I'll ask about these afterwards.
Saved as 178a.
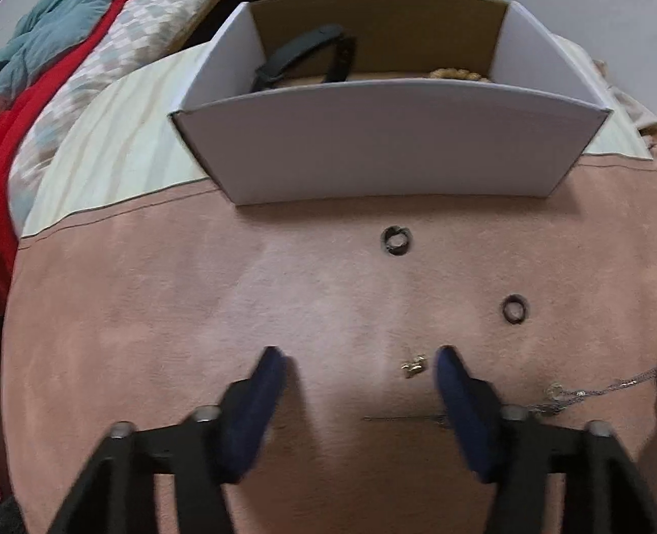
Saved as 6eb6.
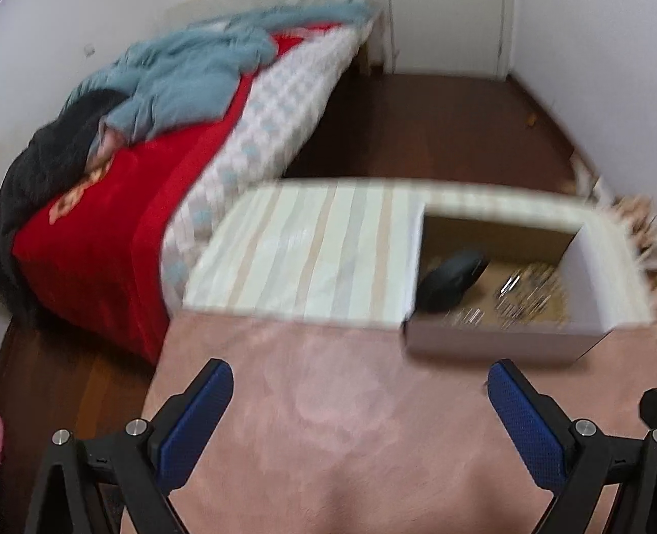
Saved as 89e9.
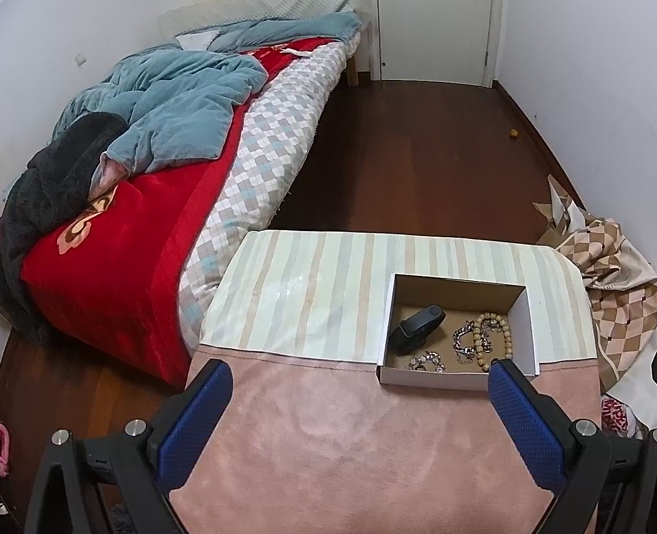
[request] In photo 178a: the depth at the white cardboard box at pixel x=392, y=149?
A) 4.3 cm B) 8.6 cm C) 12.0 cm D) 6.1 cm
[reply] C) 12.0 cm
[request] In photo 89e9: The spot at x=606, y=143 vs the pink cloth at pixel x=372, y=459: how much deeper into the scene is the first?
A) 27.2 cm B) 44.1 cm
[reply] B) 44.1 cm
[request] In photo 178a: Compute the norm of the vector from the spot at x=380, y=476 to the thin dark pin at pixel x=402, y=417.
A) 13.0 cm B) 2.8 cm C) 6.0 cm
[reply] B) 2.8 cm
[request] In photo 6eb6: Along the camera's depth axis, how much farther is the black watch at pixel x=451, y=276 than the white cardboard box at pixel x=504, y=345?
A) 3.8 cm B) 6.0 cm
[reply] A) 3.8 cm
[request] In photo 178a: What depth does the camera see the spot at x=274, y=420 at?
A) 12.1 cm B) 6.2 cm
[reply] A) 12.1 cm
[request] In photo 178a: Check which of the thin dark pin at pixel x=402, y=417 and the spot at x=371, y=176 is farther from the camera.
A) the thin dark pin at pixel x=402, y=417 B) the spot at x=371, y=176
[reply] B) the spot at x=371, y=176
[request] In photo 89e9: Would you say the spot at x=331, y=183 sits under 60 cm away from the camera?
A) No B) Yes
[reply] A) No
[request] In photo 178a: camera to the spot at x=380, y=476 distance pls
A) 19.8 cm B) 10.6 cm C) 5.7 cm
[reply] B) 10.6 cm
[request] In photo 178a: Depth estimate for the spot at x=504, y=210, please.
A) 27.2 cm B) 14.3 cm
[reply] B) 14.3 cm
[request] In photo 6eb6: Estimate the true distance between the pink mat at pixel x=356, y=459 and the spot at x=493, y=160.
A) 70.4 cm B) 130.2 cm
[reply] B) 130.2 cm
